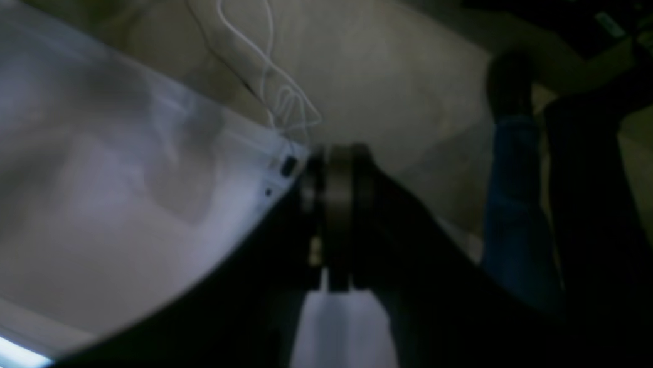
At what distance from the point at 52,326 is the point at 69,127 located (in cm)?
31.9

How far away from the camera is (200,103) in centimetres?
62.9

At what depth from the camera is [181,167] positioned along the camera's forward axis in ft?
1.994

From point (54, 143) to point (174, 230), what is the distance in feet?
0.762

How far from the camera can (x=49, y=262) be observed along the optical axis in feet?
1.841

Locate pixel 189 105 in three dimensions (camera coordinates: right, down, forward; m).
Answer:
(-0.240, -0.138, 0.625)

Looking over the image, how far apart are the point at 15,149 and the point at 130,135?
6.59 inches

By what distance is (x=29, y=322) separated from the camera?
0.556 m

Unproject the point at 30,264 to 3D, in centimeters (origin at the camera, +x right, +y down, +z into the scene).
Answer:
(-46.1, 12.5, 55.6)

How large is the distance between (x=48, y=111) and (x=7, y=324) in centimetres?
34.1

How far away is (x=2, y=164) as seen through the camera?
0.564m

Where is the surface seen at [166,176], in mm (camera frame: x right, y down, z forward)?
(-271, -13, 603)

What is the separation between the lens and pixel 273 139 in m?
0.641

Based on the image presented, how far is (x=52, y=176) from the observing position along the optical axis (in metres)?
0.574

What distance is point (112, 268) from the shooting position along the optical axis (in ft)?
1.885

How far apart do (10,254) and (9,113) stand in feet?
0.733

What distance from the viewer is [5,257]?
55.2 centimetres

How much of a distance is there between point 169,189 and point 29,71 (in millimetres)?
289
